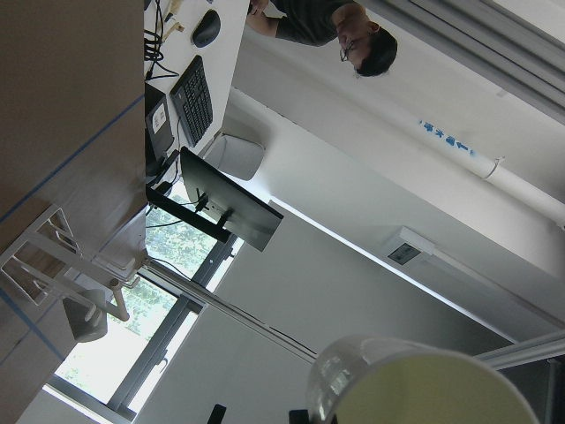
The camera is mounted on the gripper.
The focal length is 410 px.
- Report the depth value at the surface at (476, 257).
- 2.54 meters
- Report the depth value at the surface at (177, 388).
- 2.33 meters
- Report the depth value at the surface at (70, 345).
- 1.20 meters
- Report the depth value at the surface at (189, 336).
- 2.46 meters
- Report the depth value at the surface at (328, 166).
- 2.51 meters
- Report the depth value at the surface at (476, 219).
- 2.40 meters
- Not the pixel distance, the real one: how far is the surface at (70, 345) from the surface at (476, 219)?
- 2.15 meters
